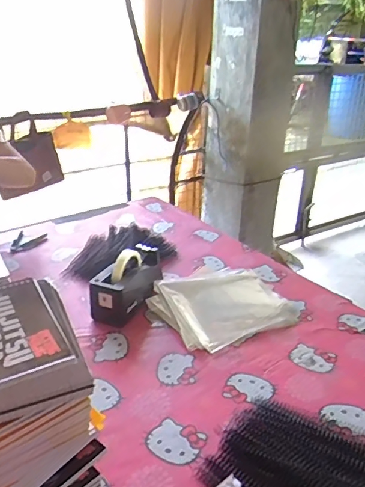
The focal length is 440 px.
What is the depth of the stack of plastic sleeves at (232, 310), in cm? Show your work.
Endpoints: (147, 301), (299, 315)
Real span ≈ 32.9 cm
Apparent span = √((299 - 147)² + (315 - 301)²) = 153 px
Distance from the camera = focal length × real span / apparent span = 440 × 32.9 / 153 = 94.6 cm
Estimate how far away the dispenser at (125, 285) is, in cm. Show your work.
Endpoints: (158, 249), (92, 319)
Real span ≈ 20.9 cm
Apparent span = √((158 - 92)² + (319 - 249)²) = 96 px
Distance from the camera = focal length × real span / apparent span = 440 × 20.9 / 96 = 95.8 cm
